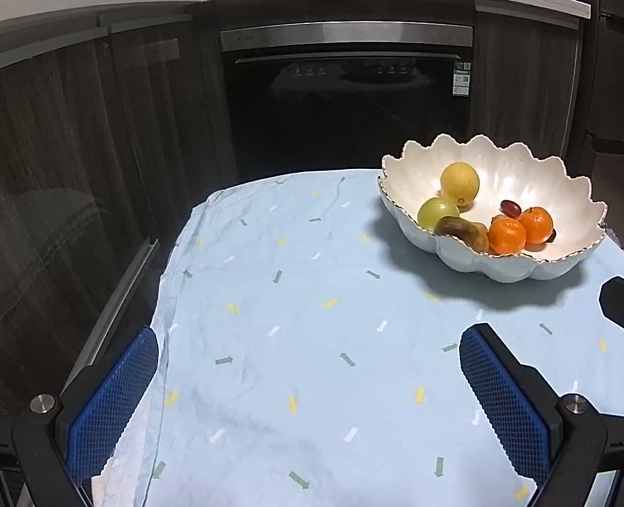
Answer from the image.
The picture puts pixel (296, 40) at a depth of 71.2 centimeters.
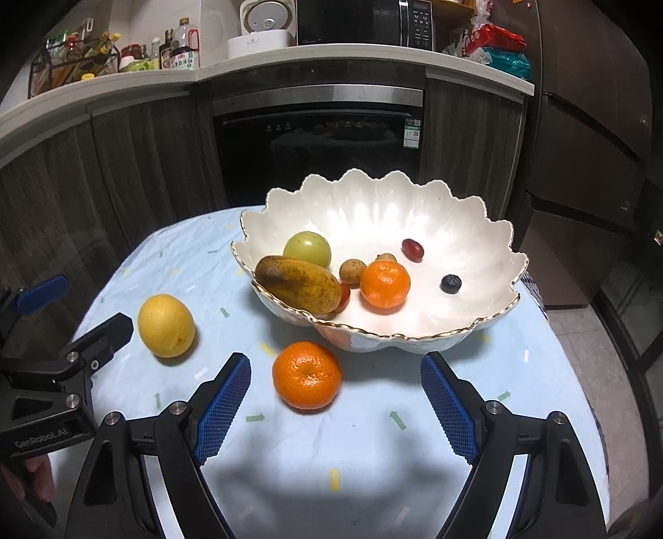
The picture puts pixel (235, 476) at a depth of 12.5 centimeters.
